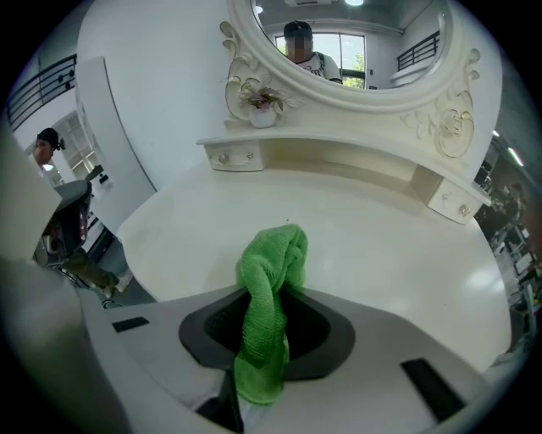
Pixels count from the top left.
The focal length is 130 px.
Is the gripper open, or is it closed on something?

The gripper appears to be closed on a green cloth.

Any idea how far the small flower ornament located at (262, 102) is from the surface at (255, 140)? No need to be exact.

8 cm

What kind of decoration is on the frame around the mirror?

Raised, carved floral scrollwork

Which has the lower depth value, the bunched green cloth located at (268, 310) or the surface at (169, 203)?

the bunched green cloth located at (268, 310)

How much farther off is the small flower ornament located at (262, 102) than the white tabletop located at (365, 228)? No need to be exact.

5 cm

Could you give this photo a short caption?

Gripper with a green cloth at a white vanity

